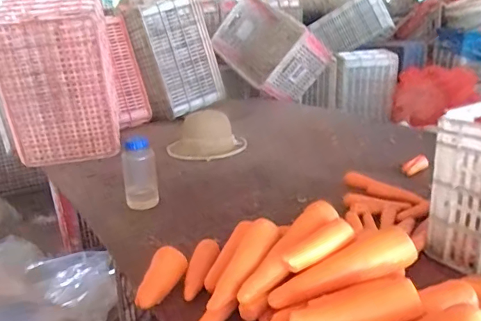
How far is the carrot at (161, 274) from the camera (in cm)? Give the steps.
Opposite edges: (175, 248), (144, 310)
Actual span ≈ 11.8 cm
Apparent span = sqrt((175 - 144)^2 + (310 - 248)^2) = 69 px
Focal length ≈ 450 px
Distance = focal length * actual span / apparent span = 450 * 11.8 / 69 = 77.0 cm
